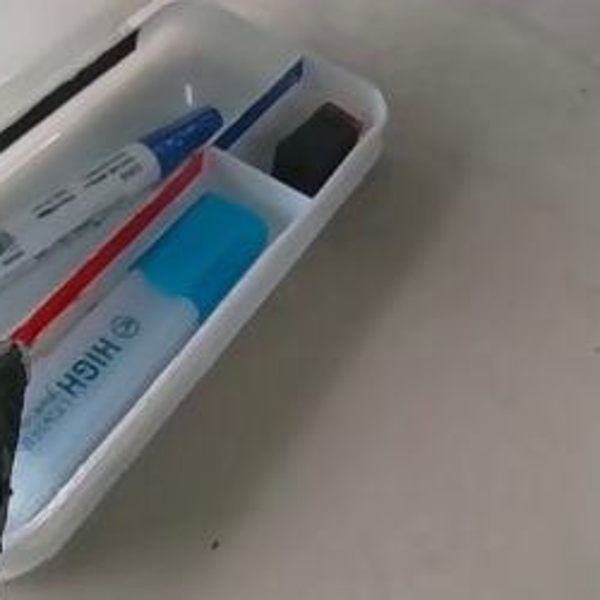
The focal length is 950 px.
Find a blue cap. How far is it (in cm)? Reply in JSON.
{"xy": [217, 241], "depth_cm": 25.3}
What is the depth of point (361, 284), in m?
0.270
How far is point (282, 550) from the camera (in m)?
0.212
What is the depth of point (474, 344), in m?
0.262
